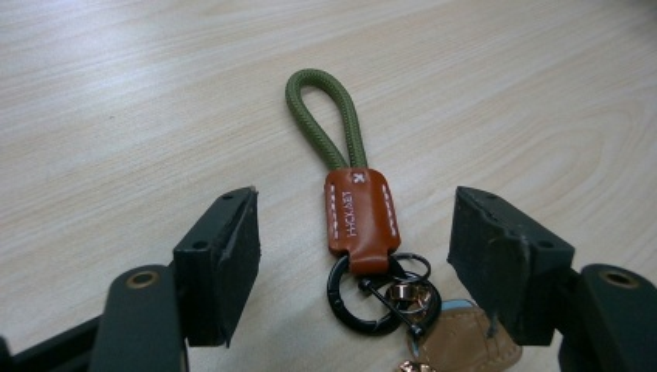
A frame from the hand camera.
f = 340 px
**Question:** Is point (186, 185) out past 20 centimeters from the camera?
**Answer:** Nope.

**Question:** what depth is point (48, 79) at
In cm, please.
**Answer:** 15.0

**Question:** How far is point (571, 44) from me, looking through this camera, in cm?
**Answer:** 21.6

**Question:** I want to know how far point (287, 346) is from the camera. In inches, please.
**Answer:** 4.1

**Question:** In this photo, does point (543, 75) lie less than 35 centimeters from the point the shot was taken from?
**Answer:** Yep.

